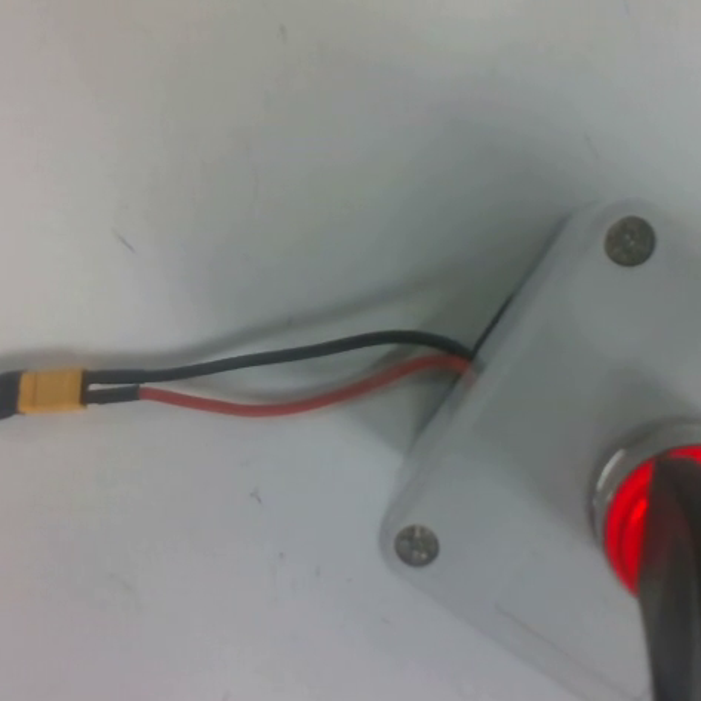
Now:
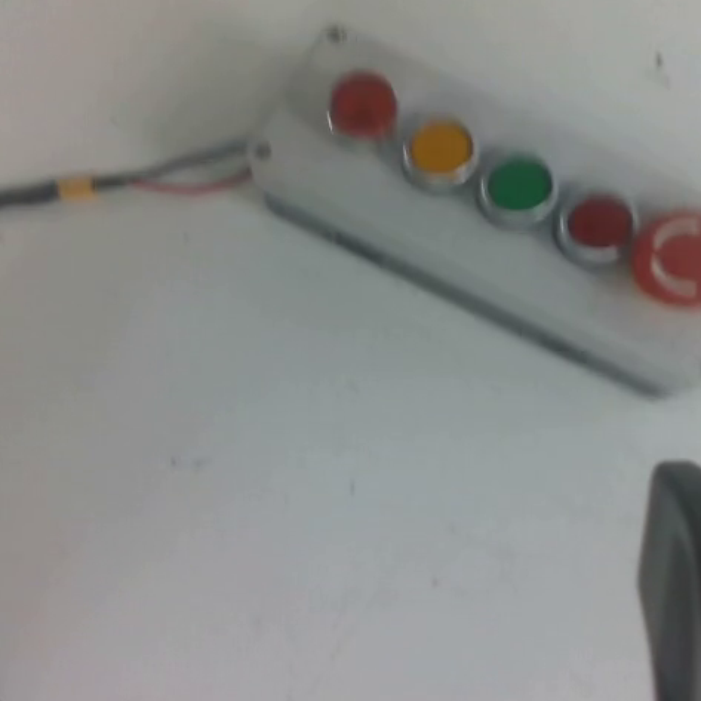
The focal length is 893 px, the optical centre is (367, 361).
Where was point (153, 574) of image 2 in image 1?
out of view
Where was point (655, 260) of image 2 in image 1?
out of view
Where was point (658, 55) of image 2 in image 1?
out of view
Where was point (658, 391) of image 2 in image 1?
out of view
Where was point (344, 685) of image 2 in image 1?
out of view
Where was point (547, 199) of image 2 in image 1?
out of view
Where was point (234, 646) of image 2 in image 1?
out of view
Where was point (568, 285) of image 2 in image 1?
out of view
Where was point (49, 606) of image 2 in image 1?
out of view
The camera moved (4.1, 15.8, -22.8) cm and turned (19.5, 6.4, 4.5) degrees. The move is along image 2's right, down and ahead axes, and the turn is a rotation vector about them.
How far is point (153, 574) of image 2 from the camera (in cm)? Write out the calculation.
Same point in image 1: out of view, so can't triangulate
Depth by eye ≈ 38.8 cm
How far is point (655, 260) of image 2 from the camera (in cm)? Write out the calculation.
Same point in image 1: out of view, so can't triangulate
Depth by eye ≈ 33.6 cm
